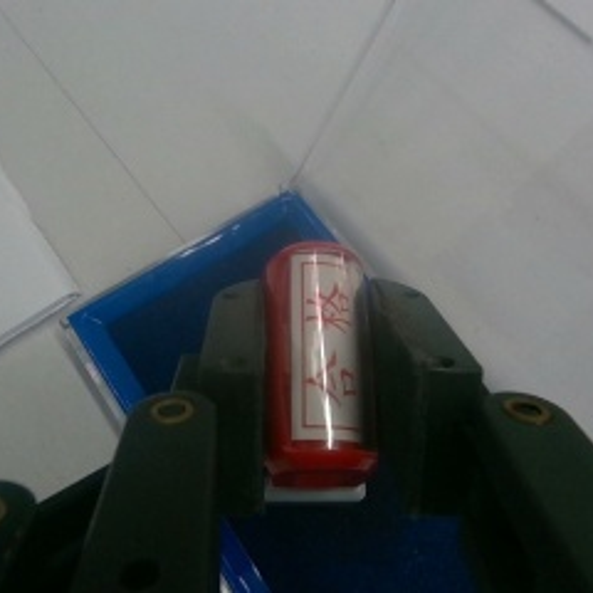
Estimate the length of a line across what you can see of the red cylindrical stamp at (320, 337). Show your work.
Real span ≈ 4.3 cm
Endpoints: (319, 243), (322, 487)
Span in the image = sqrt((322 - 319)^2 + (487 - 243)^2) = 244 px
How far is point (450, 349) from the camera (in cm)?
7.8
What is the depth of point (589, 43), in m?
0.24
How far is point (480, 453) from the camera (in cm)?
6.8
